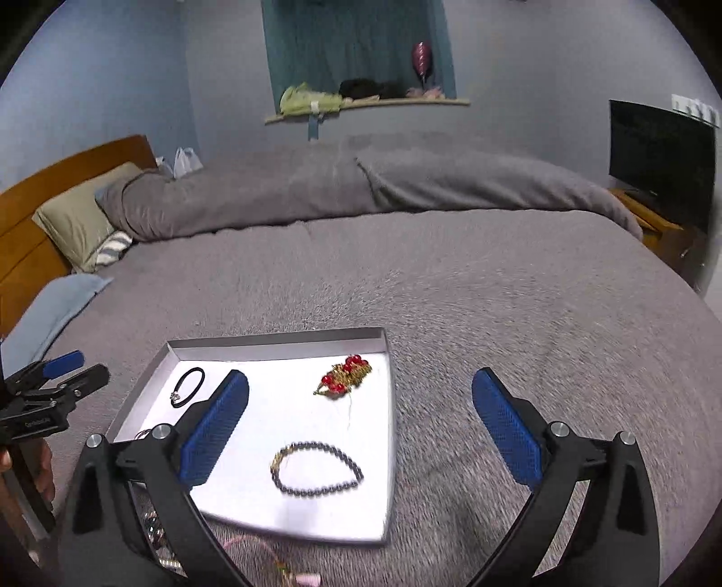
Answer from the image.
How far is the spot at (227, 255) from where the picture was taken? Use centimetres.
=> Depth: 57.6 centimetres.
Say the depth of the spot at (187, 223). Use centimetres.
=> Depth: 74.6 centimetres.
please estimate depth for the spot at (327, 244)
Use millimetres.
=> Roughly 540 millimetres.
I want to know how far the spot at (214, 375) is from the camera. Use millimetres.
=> It's roughly 294 millimetres from the lens.
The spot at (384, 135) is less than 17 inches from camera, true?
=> no
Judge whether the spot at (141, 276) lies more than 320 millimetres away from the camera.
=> yes
